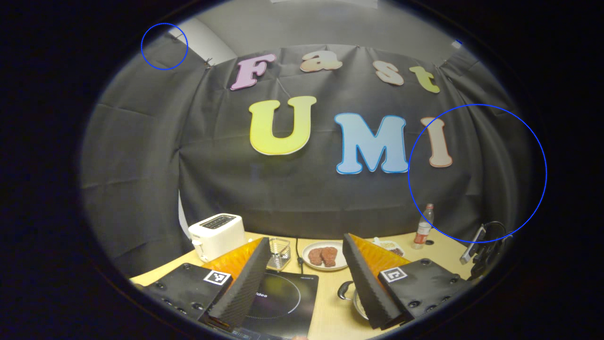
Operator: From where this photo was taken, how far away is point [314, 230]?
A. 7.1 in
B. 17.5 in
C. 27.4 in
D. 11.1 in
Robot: C. 27.4 in
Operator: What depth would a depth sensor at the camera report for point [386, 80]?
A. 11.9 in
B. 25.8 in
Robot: B. 25.8 in
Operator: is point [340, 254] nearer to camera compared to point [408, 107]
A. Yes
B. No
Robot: A. Yes
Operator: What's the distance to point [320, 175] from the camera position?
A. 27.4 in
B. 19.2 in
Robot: A. 27.4 in
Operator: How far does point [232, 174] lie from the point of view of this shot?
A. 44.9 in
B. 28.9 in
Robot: B. 28.9 in
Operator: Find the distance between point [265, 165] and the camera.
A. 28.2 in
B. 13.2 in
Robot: A. 28.2 in
